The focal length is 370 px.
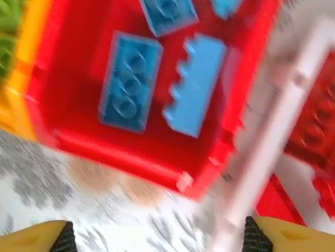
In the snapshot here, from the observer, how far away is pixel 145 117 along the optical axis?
0.258 m

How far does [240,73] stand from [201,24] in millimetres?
82

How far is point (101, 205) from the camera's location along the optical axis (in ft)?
0.974

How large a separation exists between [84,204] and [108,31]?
13.7cm

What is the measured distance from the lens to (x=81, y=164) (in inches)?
11.54

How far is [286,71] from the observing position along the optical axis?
0.663 ft

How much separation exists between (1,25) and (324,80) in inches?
8.82

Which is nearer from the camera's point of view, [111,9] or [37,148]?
[111,9]

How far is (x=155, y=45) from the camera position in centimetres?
24.8

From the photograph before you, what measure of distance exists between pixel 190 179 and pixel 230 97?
2.66 inches

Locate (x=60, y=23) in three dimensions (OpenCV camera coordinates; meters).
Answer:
(-0.059, -0.057, 0.200)

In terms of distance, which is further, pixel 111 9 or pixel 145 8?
pixel 111 9

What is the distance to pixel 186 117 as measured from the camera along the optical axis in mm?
245

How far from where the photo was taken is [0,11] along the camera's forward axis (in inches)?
10.40

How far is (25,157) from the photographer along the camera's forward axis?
0.296 metres

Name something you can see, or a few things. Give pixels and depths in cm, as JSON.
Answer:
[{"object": "red bin", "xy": [267, 28], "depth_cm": 19.0}]

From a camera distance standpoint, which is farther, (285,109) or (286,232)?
(285,109)

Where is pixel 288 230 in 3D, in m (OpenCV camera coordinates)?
(0.026, 0.023, 0.084)
